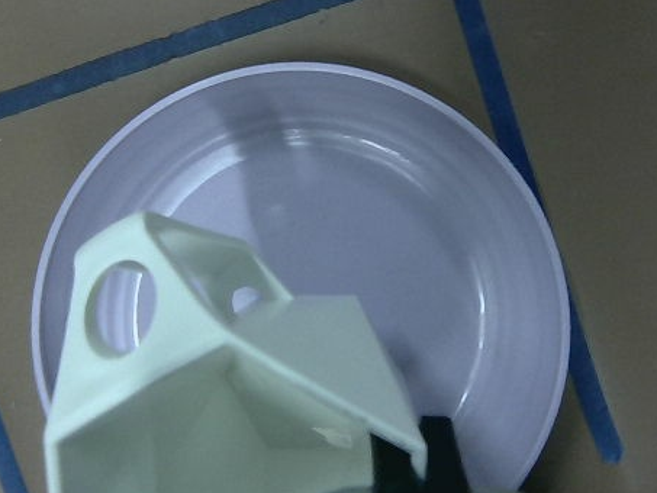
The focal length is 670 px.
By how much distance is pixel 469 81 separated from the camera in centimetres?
26.0

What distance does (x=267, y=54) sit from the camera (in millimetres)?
265

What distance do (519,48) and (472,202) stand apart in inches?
2.53

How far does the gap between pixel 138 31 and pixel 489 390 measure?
0.655 feet

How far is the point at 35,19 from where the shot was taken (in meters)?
0.270

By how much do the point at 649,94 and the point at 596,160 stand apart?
0.108 ft

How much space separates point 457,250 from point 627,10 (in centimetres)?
11.6

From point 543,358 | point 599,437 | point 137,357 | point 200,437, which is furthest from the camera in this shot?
point 599,437

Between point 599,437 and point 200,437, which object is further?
point 599,437

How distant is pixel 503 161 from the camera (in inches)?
9.57

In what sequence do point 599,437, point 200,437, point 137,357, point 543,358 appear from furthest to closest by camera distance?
point 599,437 > point 543,358 > point 200,437 > point 137,357

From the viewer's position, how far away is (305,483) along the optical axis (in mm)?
220

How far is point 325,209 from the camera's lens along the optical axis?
0.876ft

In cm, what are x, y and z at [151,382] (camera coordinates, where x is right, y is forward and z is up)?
(-4.4, 17.3, -3.4)

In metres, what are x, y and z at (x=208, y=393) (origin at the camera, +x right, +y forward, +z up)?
(-0.035, 0.201, -0.043)

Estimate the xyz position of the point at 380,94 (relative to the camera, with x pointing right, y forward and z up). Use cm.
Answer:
(1.9, 24.6, 5.6)

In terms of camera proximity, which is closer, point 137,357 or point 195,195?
point 137,357

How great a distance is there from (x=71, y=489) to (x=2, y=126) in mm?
164

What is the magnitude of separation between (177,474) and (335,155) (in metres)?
0.128

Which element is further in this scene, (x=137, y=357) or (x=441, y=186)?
(x=441, y=186)

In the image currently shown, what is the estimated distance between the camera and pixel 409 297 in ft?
0.882

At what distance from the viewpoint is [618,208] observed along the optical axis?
0.262m

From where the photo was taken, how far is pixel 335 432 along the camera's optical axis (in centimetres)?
19.4
